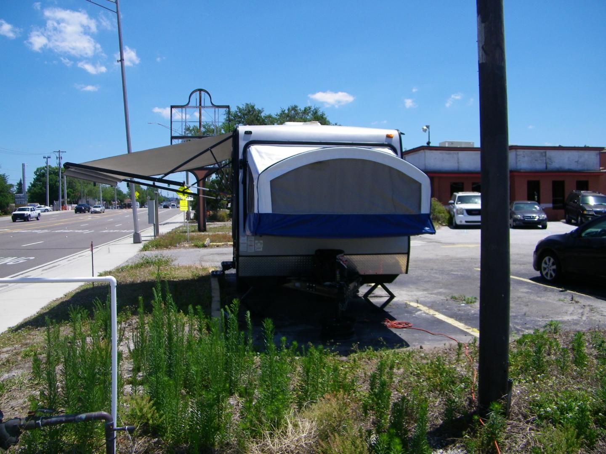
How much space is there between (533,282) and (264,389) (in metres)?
8.19

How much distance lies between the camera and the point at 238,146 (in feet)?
23.6

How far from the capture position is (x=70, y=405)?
11.2ft

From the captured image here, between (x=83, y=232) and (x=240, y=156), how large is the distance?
2871 centimetres

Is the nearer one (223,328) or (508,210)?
(508,210)

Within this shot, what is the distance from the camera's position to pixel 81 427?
3270mm

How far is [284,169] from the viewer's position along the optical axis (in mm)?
6090

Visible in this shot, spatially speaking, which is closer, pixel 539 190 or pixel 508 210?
pixel 508 210

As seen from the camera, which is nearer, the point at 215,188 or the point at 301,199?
the point at 301,199

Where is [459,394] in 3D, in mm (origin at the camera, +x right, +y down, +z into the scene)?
(1290, 1383, 4066)

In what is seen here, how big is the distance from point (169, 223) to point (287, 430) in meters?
41.4

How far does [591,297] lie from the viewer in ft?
28.5

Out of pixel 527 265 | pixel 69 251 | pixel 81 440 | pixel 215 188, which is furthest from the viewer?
pixel 215 188

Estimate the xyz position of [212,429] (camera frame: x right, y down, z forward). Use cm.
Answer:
(-61, 138, 336)

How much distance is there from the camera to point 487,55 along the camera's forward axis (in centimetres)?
380

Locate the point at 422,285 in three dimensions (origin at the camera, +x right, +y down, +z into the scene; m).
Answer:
(2.51, 1.23, 10.40)

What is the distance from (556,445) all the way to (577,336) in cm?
199

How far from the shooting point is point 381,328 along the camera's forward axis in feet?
22.9

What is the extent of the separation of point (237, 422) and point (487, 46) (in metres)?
3.42

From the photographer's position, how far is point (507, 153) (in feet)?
12.2

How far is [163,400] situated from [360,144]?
4837 mm

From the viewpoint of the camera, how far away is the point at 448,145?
3678 cm

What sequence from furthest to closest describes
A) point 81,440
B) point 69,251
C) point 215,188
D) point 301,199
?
point 215,188 → point 69,251 → point 301,199 → point 81,440
